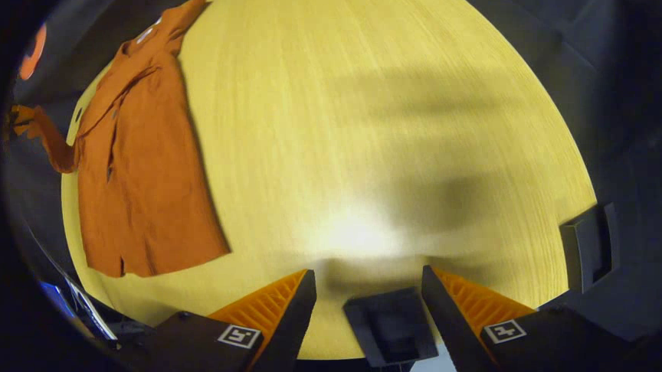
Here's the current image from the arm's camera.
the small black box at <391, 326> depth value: 154 millimetres
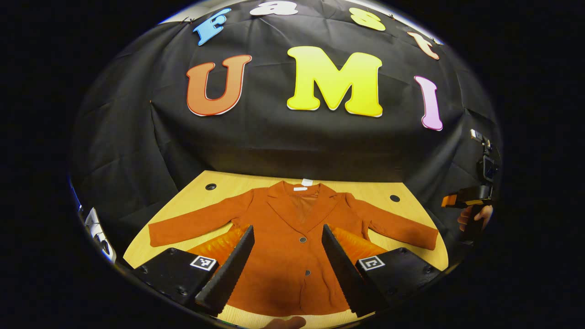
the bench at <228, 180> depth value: 638 millimetres
